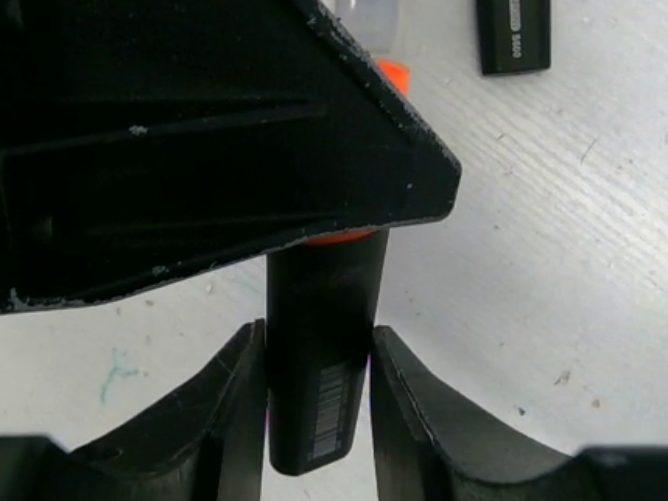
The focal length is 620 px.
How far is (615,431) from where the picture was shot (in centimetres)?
23.2

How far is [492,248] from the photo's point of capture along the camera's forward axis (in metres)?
0.233

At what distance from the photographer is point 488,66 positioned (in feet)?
0.714

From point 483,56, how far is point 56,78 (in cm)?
17.6

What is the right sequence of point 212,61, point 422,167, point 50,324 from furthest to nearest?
1. point 50,324
2. point 422,167
3. point 212,61

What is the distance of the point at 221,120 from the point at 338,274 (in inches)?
2.03

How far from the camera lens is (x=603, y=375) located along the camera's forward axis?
23.1 cm

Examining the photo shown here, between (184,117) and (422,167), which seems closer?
(184,117)

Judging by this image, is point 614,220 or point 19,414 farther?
point 19,414

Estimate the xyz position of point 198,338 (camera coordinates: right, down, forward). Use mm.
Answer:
(-58, 37, 261)

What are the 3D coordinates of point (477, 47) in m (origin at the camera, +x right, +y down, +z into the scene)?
(0.053, -0.075, 0.226)

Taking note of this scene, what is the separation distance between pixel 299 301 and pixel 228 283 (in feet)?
0.426

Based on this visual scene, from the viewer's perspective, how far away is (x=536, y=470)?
66 millimetres

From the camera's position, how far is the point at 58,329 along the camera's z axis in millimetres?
274

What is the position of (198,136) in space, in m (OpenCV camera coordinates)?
(-0.020, -0.016, 0.087)

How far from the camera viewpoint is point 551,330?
23.3cm

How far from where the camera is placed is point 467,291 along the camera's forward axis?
9.33 inches

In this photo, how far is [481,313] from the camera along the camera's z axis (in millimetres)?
237

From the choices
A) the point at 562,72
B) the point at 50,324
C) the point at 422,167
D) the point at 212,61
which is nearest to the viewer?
the point at 212,61

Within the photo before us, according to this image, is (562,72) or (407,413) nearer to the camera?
(407,413)

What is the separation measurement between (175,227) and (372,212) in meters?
0.035

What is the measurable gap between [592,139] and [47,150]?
0.644 ft

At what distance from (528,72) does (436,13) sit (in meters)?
0.041
